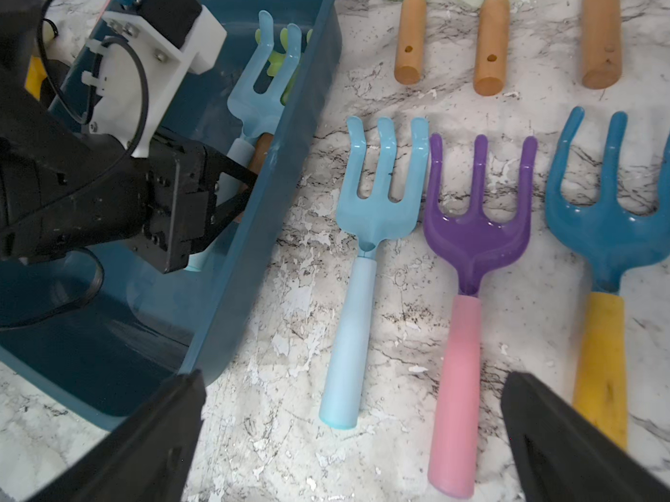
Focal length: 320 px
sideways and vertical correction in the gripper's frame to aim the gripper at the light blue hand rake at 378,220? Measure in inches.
Move the gripper 1.0 in to the right and 1.1 in down.
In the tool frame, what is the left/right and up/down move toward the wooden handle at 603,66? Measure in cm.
The sideways and vertical offset from the gripper's axis to the wooden handle at 603,66 is 17.5 cm to the right and 7.2 cm up.
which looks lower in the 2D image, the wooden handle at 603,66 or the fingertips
The fingertips are lower in the 2D image.
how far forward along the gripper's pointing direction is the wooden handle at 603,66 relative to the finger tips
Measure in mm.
Still 178 mm.
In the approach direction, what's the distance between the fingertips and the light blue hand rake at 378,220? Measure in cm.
15.6 cm more.
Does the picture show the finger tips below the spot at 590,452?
No.
